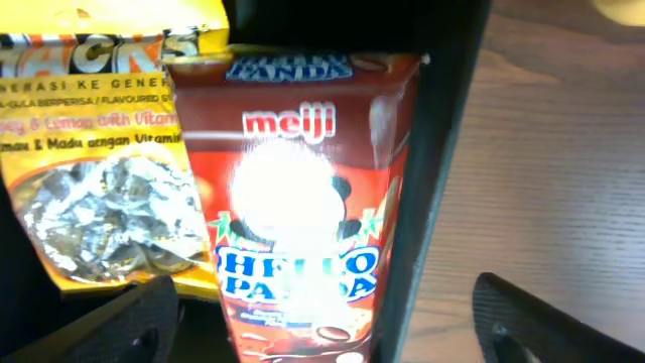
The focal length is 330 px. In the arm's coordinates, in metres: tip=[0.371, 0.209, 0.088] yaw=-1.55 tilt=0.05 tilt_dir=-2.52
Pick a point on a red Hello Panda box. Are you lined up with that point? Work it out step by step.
Red Hello Panda box: at (303, 232)
Going straight down, the gripper lands at: (317, 259)
Offset right in the image ≈ -0.005 m
Offset up in the image ≈ 0.012 m
Image right, in the arm's axes = (cos(yaw), sin(yaw)) = (cos(-1.55), sin(-1.55)) = (0.021, -1.000)
Image up, in the arm's axes = (-sin(yaw), cos(yaw)) = (1.000, 0.021)
Move = offset right × image right + offset up × image up = -0.005 × (0.021, -1.000) + 0.012 × (1.000, 0.021) = (0.012, 0.005) m
Target = tip + move = (0.371, 0.209) + (0.012, 0.005) = (0.383, 0.214) m
Length of the move = √(0.012² + 0.005²) = 0.013 m
Lined up (within 0.02 m)? 0.013 < 0.02, so yes
